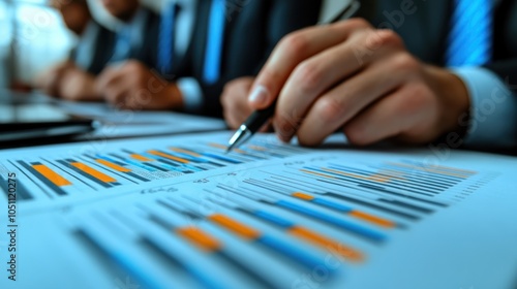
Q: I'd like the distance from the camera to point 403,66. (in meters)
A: 0.33 meters
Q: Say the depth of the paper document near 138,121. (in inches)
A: 19 inches
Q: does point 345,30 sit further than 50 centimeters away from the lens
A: No
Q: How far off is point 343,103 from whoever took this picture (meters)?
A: 0.32 meters
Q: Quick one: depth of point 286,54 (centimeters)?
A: 34 centimeters
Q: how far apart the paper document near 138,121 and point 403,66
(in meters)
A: 0.27 meters
